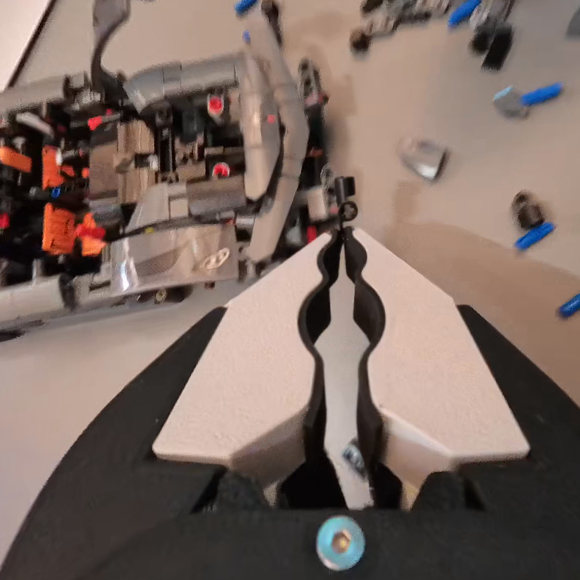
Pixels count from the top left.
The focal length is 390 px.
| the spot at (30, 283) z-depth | 194 mm |
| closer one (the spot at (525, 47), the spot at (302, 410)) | The spot at (302, 410) |
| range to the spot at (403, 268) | 106 mm |
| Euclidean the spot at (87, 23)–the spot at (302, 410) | 322 mm |
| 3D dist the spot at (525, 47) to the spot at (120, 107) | 192 mm |
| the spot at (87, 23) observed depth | 280 mm |
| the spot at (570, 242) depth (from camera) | 144 mm |
